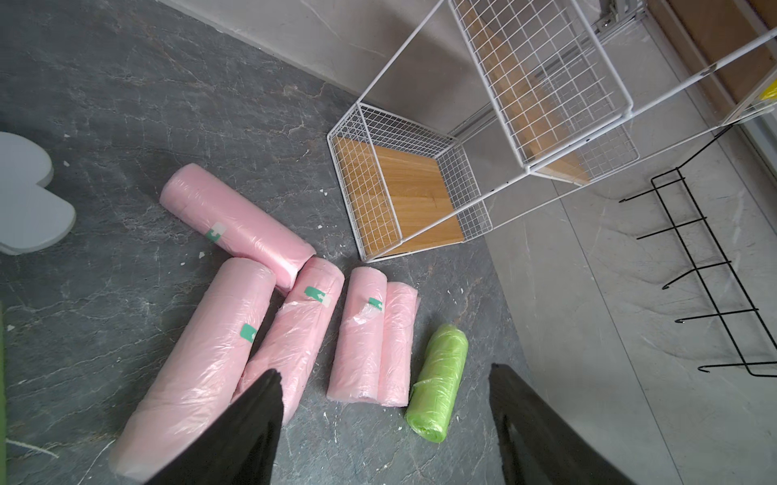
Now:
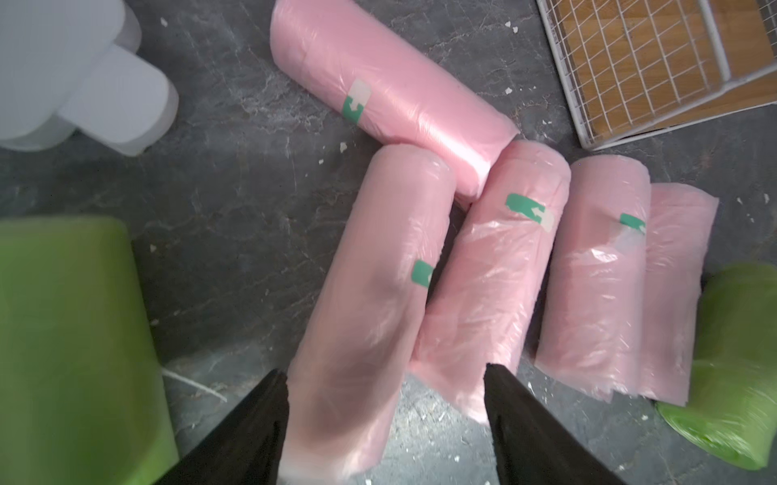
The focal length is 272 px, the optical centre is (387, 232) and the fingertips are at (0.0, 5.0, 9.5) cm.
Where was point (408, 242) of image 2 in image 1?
[239, 313]
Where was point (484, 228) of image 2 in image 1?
[289, 305]
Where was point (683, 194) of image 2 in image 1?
[402, 287]
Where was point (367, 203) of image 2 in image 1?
[215, 291]
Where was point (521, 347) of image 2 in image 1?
[307, 374]
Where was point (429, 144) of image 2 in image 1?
[260, 258]
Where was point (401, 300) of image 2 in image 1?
[232, 348]
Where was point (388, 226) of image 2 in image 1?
[228, 304]
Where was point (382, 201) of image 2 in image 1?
[225, 290]
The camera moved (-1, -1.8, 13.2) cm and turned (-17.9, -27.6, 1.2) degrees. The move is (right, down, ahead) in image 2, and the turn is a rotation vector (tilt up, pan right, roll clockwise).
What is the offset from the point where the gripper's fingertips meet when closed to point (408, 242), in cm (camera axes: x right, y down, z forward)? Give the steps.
Match in image 1: (239, 313)
Lens distortion: small
Corrected for the turn = (239, 313) rotated by (17.9, 27.6, -1.2) degrees = (386, 221)
Shift in x = 386 − 408 = -22 px
Pixels from centre = 386 − 387 = -1 px
Depth = (focal length × move right − pixels from centre × move ahead) / shift = (272 × (-1) − (-1) × 13.2) / (-22) = (-272 − (-13.2)) / (-22) = -258.8 / (-22) = 11.8 cm
Right of the camera = (x − centre x) × depth / focal length = (408 − 387) × 11.8 / 272 = 0.9 cm
Down from the camera = (y − centre y) × depth / focal length = (242 − 232) × 11.8 / 272 = 0.4 cm
Offset = (right, down, depth) − fingertips = (0.9, 0.4, 11.8) − (0.0, 5.0, 9.5) = (0.9, -4.6, 2.3) cm
Is that point where the fingertips would close? no
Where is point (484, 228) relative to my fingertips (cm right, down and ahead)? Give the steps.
Match in image 1: (289, 305)
Lens distortion: small
Corrected for the turn = (289, 305) rotated by (17.9, 27.6, -1.2) degrees = (427, 216)
Shift in x = 427 − 484 = -57 px
Pixels from centre = 427 − 387 = 40 px
Depth = (focal length × move right − pixels from centre × move ahead) / shift = (272 × (-1) − 40 × 13.2) / (-57) = (-272 − 528) / (-57) = -800 / (-57) = 14.0 cm
Right of the camera = (x − centre x) × depth / focal length = (484 − 387) × 14.0 / 272 = 5.0 cm
Down from the camera = (y − centre y) × depth / focal length = (228 − 232) × 14.0 / 272 = -0.2 cm
Offset = (right, down, depth) − fingertips = (5.0, -0.2, 14.0) − (0.0, 5.0, 9.5) = (5.0, -5.2, 4.5) cm
Is that point where the fingertips would close? no
